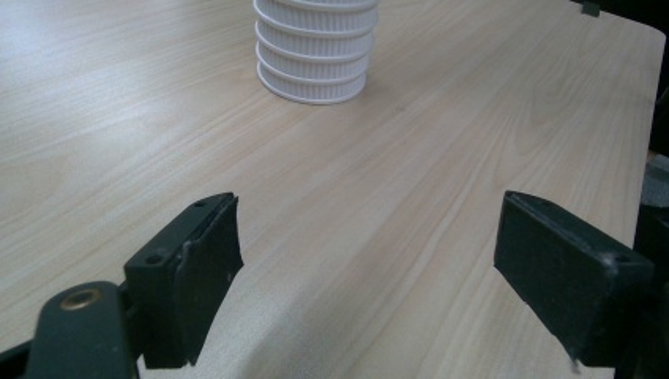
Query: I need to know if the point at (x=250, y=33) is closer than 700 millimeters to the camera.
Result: Yes.
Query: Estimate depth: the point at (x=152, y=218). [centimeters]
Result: 15.7 centimeters.
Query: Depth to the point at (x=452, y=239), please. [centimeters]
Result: 16.8 centimeters.
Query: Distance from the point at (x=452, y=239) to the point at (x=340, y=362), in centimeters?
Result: 8.0 centimeters.
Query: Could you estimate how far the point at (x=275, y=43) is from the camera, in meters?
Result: 0.204 meters.
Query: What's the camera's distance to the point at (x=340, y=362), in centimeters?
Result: 12.6 centimeters.
